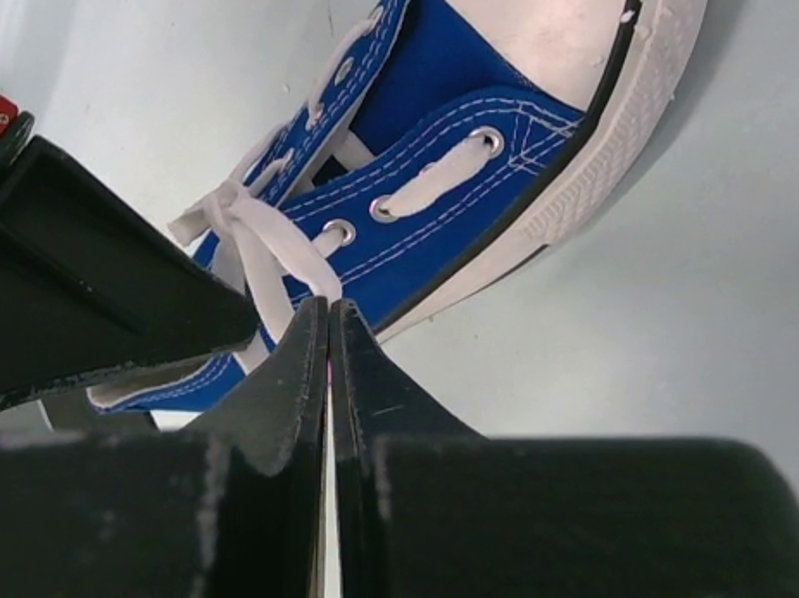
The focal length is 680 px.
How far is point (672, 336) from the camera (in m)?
0.19
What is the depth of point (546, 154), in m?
0.17
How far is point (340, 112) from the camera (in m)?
0.19
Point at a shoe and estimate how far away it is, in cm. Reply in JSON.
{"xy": [484, 109], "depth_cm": 17.3}
